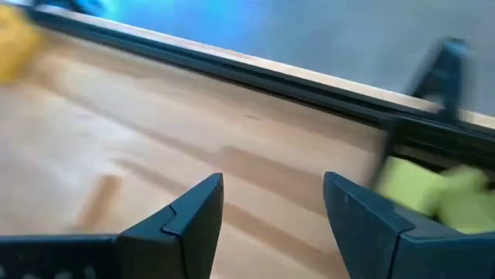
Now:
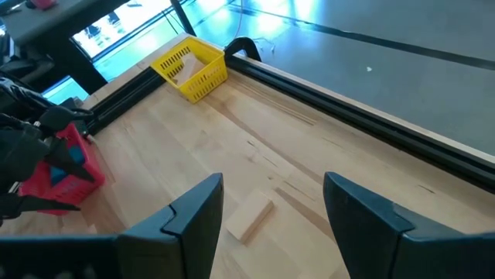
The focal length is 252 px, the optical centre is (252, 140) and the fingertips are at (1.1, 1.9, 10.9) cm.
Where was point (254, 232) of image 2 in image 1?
[97, 212]
